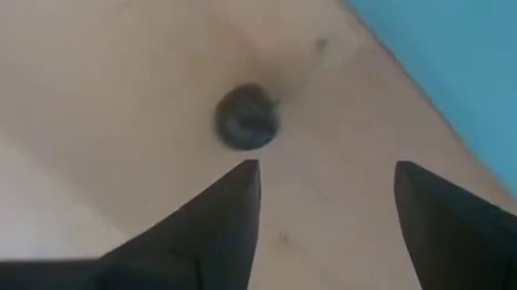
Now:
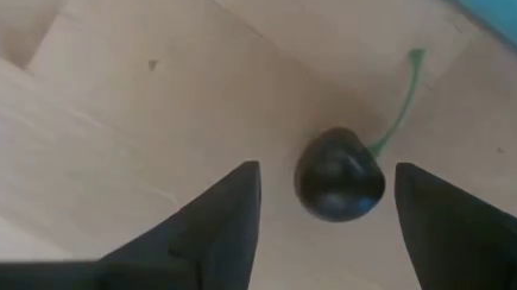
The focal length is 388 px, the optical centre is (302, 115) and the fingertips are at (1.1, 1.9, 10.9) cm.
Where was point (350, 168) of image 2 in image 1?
[253, 111]
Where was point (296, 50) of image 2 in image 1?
[237, 17]
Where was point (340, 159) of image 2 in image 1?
[247, 105]
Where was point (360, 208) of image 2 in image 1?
[258, 143]
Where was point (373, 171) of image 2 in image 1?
[271, 116]
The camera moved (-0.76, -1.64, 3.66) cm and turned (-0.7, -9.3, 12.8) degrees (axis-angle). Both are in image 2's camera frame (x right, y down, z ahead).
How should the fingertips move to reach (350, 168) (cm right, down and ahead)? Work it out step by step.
Same point in image 1: (253, 111)
Lens distortion: small
With the camera's turn undone = (253, 111) rotated by (0.7, 9.3, -12.8) degrees = (316, 110)
Disparity in y = 110 − 168 = -58 px
Pixels from centre = 110 − 115 = -5 px
Depth = (focal length × move down − pixels from centre × move ahead) / disparity = (388 × (-1.64) − (-5) × 3.66) / (-58) = (-636.32 − (-18.3)) / (-58) = -618.02 / (-58) = 10.7 cm
Right of the camera = (x − centre x) × depth / focal length = (350 − 302) × 10.7 / 388 = 1.3 cm
Down from the camera = (y − centre y) × depth / focal length = (168 − 115) × 10.7 / 388 = 1.5 cm
Offset = (right, down, depth) − fingertips = (1.3, 1.5, 10.7) − (1.1, 1.9, 10.9) = (0.2, -0.4, -0.2) cm
Is that point where the fingertips would close? yes
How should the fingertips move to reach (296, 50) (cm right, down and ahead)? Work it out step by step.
Same point in image 1: (237, 17)
Lens distortion: small
With the camera's turn undone = (237, 17) rotated by (0.7, 9.3, -12.8) degrees = (280, 23)
Disparity in y = 23 − 50 = -27 px
Pixels from centre = 23 − 115 = -92 px
Depth = (focal length × move down − pixels from centre × move ahead) / disparity = (388 × (-1.64) − (-92) × 3.66) / (-27) = (-636.32 − (-336.72)) / (-27) = -299.6 / (-27) = 11.1 cm
Right of the camera = (x − centre x) × depth / focal length = (296 − 302) × 11.1 / 388 = -0.2 cm
Down from the camera = (y − centre y) × depth / focal length = (50 − 115) × 11.1 / 388 = -1.9 cm
Offset = (right, down, depth) − fingertips = (-0.2, -1.9, 11.1) − (1.1, 1.9, 10.9) = (-1.3, -3.8, 0.2) cm
Is that point where the fingertips would close? no
